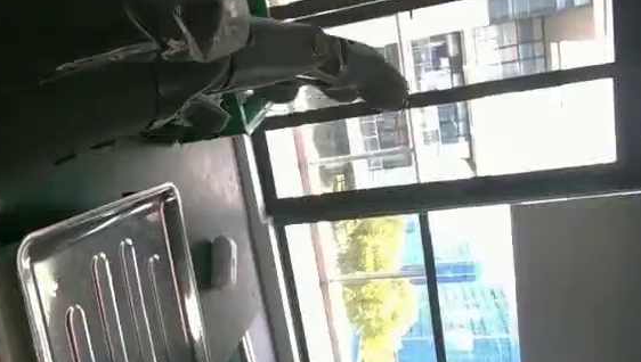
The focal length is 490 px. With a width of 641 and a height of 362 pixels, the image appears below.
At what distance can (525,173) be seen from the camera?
6.830ft

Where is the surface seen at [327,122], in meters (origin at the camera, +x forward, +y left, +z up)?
(2.335, -0.029, 0.280)

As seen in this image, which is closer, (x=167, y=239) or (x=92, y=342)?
(x=92, y=342)

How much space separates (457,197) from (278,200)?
2.654 feet

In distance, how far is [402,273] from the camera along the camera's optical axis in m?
2.36

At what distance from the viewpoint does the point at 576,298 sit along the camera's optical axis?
6.057ft

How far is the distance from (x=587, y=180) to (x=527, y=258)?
16.43 inches

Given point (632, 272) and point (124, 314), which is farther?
point (632, 272)

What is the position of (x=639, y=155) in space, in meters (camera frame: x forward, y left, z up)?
(1.925, -1.180, 0.097)

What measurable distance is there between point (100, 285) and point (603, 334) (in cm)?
194.8

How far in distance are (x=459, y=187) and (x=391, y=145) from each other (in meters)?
0.35

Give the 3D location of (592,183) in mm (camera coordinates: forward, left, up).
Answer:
(1981, -1042, -10)

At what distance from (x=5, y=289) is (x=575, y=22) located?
2203mm

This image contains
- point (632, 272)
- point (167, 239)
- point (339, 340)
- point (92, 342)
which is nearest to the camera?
point (92, 342)

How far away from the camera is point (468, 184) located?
212.8cm

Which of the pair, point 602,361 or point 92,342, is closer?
point 92,342

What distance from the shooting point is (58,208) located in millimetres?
365

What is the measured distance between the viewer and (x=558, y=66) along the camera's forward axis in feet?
6.70

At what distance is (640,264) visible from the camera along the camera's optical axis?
5.731ft

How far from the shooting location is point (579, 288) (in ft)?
6.01

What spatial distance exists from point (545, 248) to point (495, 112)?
609mm

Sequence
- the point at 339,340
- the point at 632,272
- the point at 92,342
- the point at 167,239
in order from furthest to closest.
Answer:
the point at 339,340, the point at 632,272, the point at 167,239, the point at 92,342

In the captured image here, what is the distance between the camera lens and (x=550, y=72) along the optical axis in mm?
2025
